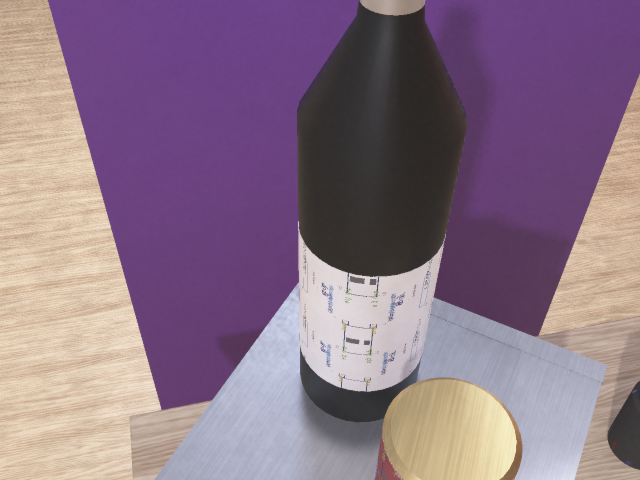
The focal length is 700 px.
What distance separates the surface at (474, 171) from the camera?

~42.5 inches.

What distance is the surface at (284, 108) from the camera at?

~36.0 inches.

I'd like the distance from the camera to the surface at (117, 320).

~70.5 inches.

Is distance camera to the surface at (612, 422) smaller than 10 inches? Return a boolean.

False

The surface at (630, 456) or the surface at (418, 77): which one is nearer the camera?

The surface at (418, 77).

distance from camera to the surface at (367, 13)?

~12.3 inches.

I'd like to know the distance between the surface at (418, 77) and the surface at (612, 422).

~23.9 inches.

